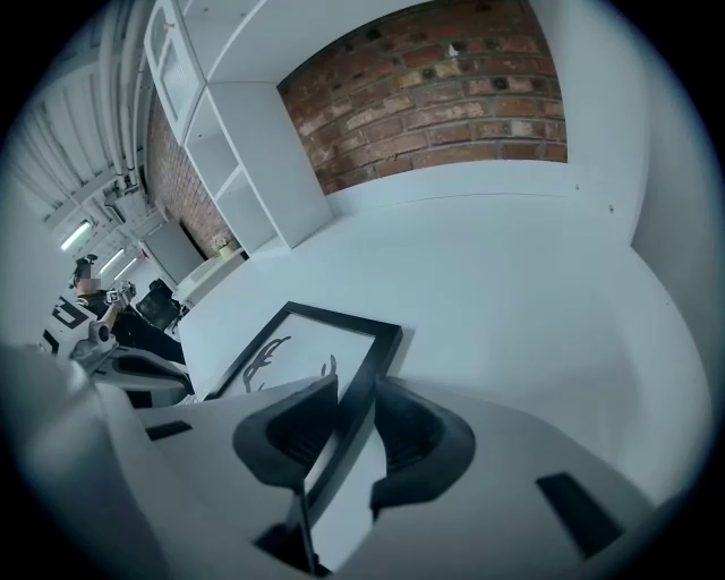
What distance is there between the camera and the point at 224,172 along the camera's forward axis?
0.446 metres

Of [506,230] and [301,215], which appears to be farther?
[301,215]

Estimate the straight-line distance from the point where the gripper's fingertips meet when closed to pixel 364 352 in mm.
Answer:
24

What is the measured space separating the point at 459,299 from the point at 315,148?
686mm

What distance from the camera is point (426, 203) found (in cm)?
38.3

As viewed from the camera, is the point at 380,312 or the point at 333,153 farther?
the point at 333,153

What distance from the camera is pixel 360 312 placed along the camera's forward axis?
17.4 cm

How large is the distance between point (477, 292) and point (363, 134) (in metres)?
0.573

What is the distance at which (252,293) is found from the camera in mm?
327

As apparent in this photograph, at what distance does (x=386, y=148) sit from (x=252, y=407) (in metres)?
0.624

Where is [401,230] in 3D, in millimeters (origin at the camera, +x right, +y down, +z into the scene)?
(78, -117, 300)

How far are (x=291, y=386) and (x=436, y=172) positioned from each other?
1.641ft

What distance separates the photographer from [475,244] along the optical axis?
7.72 inches

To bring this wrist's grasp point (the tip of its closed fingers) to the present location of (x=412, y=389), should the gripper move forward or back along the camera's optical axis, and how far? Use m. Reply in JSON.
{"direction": "back", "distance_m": 0.026}

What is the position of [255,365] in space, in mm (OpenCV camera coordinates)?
(-102, 71, 146)

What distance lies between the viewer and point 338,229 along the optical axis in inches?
17.38

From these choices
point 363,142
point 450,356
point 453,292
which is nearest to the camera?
point 450,356

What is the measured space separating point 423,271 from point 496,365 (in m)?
0.123

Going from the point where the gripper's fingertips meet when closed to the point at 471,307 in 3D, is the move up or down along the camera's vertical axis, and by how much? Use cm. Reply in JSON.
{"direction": "up", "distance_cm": 4.1}

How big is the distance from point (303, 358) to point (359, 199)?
0.510 m

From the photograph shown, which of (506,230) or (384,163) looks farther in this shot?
(384,163)

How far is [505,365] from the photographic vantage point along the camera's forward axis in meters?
0.090

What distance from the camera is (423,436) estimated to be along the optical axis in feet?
0.191

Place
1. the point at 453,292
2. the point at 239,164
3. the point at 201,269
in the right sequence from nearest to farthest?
the point at 453,292 < the point at 239,164 < the point at 201,269

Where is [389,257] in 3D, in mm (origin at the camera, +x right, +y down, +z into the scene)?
(43, -51, 238)

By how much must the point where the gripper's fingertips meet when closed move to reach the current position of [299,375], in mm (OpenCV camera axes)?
(-42, 15, 23)

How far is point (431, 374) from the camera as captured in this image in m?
0.107
